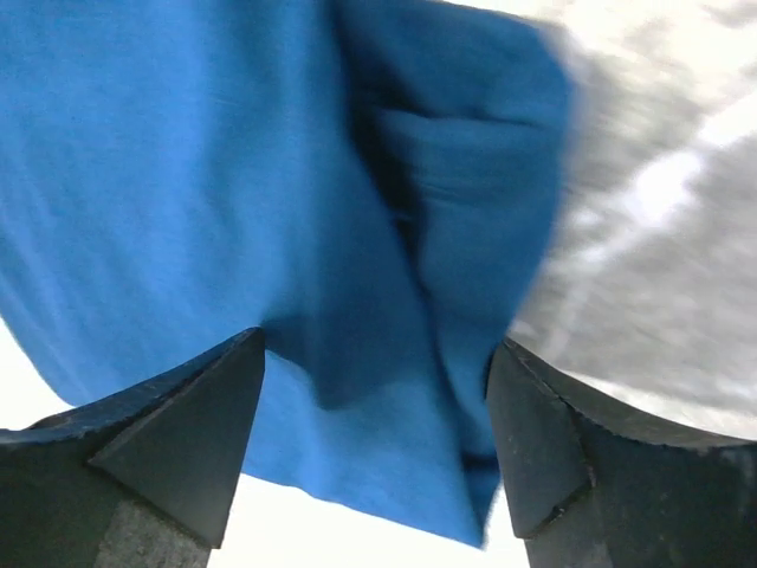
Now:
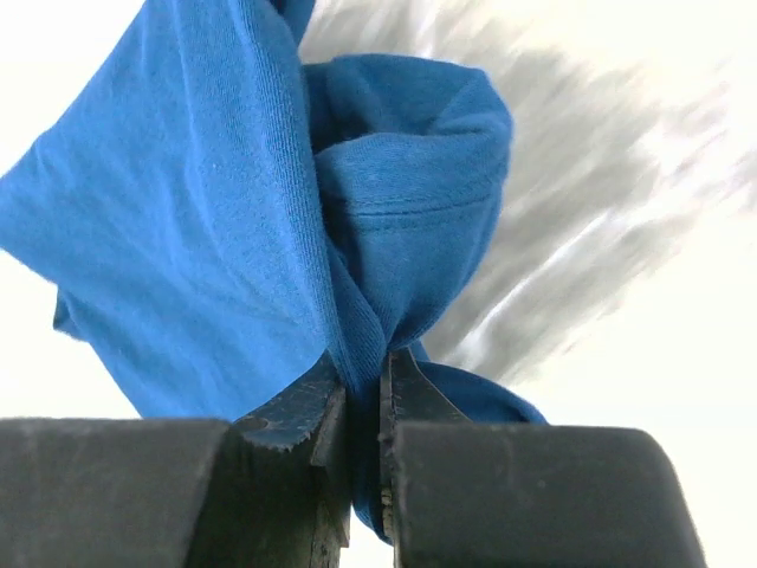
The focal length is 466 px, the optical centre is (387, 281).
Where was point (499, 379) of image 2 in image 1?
[676, 275]
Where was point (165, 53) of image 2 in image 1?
out of view
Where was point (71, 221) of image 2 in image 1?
out of view
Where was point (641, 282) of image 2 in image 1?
out of view
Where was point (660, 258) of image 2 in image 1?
out of view
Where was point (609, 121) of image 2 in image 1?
out of view
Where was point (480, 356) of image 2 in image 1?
[654, 224]
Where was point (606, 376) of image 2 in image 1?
out of view
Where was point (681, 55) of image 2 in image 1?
out of view
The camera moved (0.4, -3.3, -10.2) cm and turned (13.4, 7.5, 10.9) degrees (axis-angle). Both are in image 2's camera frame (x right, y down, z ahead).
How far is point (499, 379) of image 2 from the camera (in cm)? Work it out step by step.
Match in image 1: (676, 275)
Lens distortion: small
Corrected for the turn = (676, 275) rotated by (-13.4, -7.5, -10.9) degrees = (604, 335)
Shift in x = 604 - 499 = 105 px
Pixels from centre = 604 - 387 = 217 px
Depth = (focal length · move right - pixels from centre · move ahead) / shift = (466 · 0.4 - 217 · (-10.2)) / 105 = (186.4 - (-2213.4)) / 105 = 2399.8 / 105 = 22.9 cm
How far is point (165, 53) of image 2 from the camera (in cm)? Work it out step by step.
Match in image 1: out of view, so can't triangulate
Estimated depth ≈ 16.4 cm
